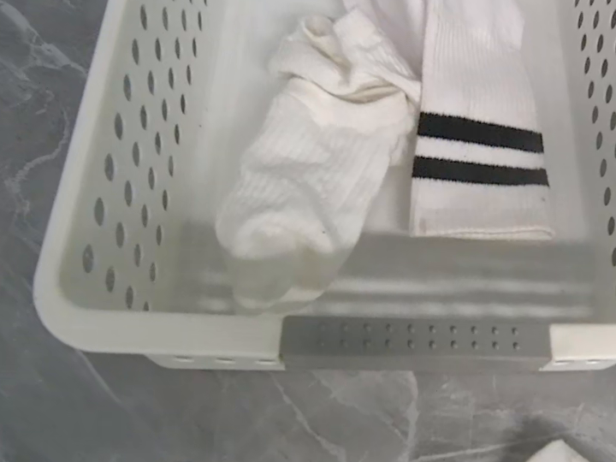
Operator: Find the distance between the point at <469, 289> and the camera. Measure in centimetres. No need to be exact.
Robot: About 25 centimetres from the camera.
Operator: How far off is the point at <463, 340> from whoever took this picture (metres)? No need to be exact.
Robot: It's 0.16 metres away.
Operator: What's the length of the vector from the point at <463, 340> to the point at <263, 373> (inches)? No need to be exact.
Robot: Just about 4 inches.
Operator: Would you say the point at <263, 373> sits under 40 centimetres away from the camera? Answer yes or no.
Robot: yes
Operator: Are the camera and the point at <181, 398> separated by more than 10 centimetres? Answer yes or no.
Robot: yes
